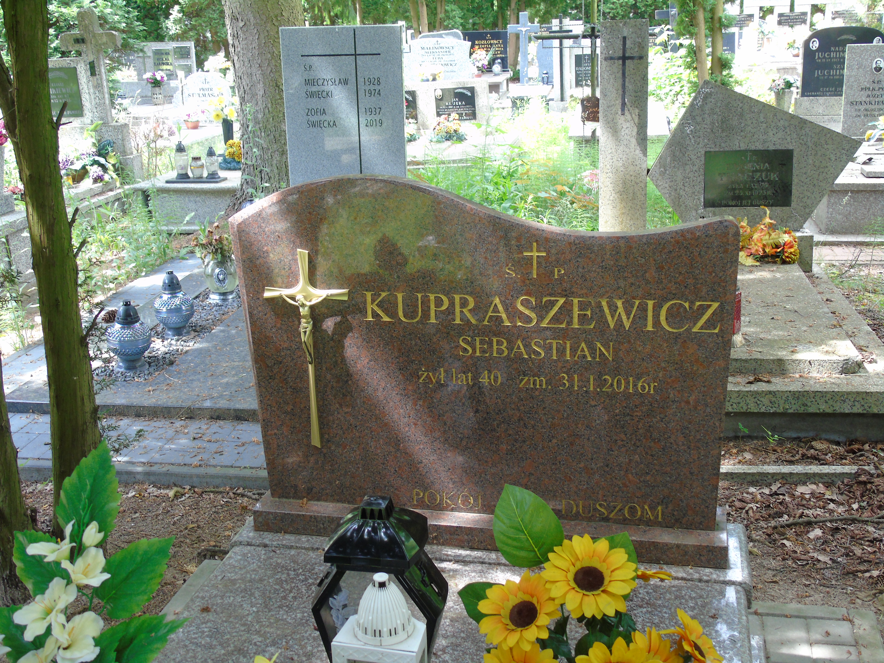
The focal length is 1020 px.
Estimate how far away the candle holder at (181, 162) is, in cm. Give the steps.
Edges: (180, 141), (182, 179)
Actual size: about 27.2 cm
Apparent size = sqrt((182 - 180)^2 + (179 - 141)^2) = 38 px
Depth = focal length * actual size / apparent size = 1020 * 27.2 / 38 = 730.1 cm
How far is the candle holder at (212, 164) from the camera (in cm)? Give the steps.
Edges: (209, 146), (215, 181)
Actual size: about 24.4 cm
Apparent size = sqrt((215 - 209)^2 + (181 - 146)^2) = 36 px
Depth = focal length * actual size / apparent size = 1020 * 24.4 / 36 = 691.3 cm
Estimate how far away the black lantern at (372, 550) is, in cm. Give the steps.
Edges: (368, 495), (429, 659)
Actual size: about 25.1 cm
Apparent size = sqrt((429 - 368)^2 + (659 - 495)^2) = 175 px
Depth = focal length * actual size / apparent size = 1020 * 25.1 / 175 = 146.3 cm
